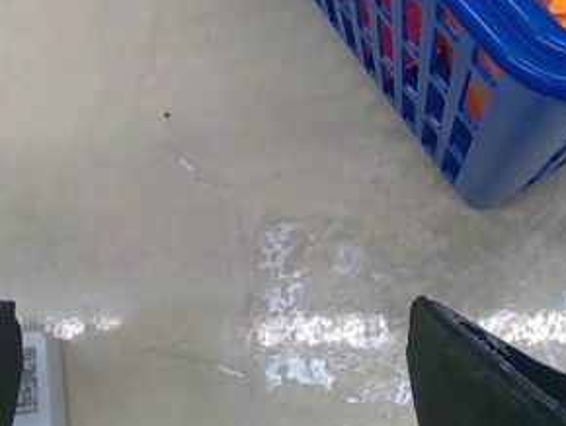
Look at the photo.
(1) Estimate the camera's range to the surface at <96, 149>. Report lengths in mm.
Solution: Somewhere near 371 millimetres.
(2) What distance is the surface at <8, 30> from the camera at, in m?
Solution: It's roughly 0.395 metres from the lens.
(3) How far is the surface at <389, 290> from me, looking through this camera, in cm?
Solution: Close to 33.8 centimetres.
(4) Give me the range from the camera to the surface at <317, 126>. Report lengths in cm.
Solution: Estimated at 36.3 centimetres.
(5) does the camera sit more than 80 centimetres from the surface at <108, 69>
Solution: nope
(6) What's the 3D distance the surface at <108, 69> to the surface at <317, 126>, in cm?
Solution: I get 11.0 centimetres.
